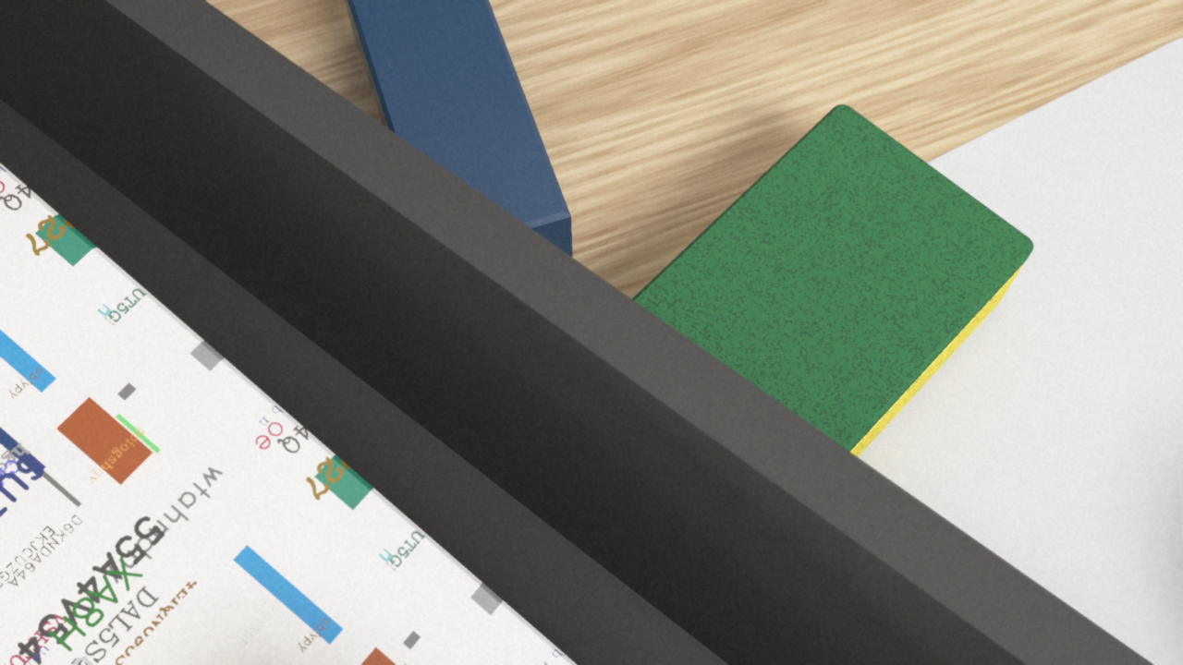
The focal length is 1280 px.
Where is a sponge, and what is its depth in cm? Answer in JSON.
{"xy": [841, 277], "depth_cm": 29.7}
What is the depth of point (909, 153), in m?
0.311
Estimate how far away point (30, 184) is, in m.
0.339
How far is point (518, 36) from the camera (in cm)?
36.4
